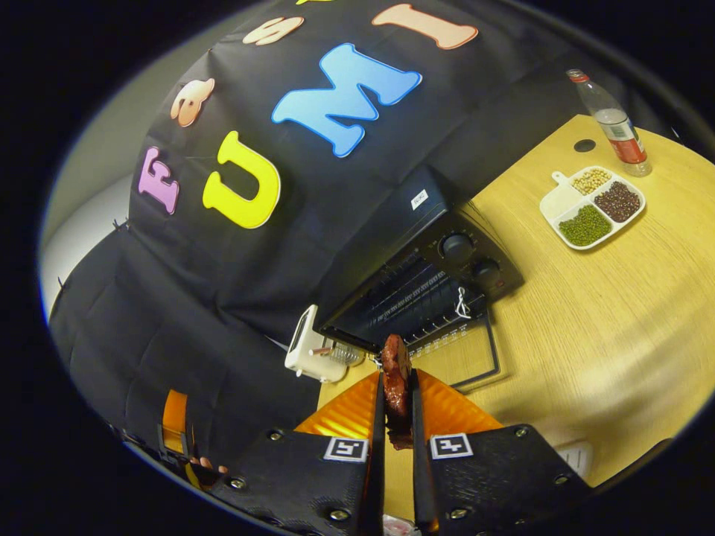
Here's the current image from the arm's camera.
What's the camera's distance to the food @ x=396, y=376? Measure in inches. Use a full sentence.
Answer: The camera depth at the food @ x=396, y=376 is 4.3 inches.
What's the camera's distance to the divided white dish @ x=592, y=202? Measure in inches. Use a full sentence.
Answer: The camera depth at the divided white dish @ x=592, y=202 is 8.0 inches.
What's the camera's distance to the black electric oven @ x=428, y=246? Measure in inches. Use a full sentence.
Answer: The camera depth at the black electric oven @ x=428, y=246 is 10.5 inches.
What's the camera's distance to the point at x=258, y=164? Measure in inches. Use a full sentence.
Answer: The camera depth at the point at x=258, y=164 is 22.8 inches.
What's the camera's distance to the point at x=263, y=196? Measure in inches. Use a full sentence.
Answer: The camera depth at the point at x=263, y=196 is 25.3 inches.
